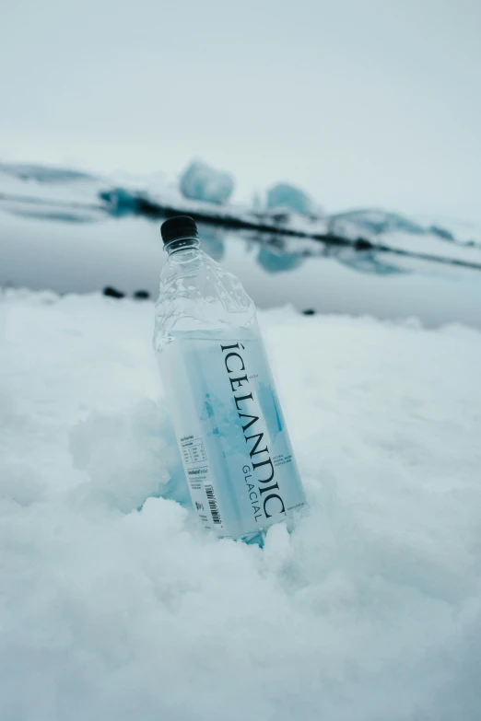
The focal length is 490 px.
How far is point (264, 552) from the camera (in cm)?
34.4
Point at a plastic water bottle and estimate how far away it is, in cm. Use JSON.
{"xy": [220, 392], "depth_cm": 37.4}
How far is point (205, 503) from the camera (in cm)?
37.4
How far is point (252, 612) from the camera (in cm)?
30.3
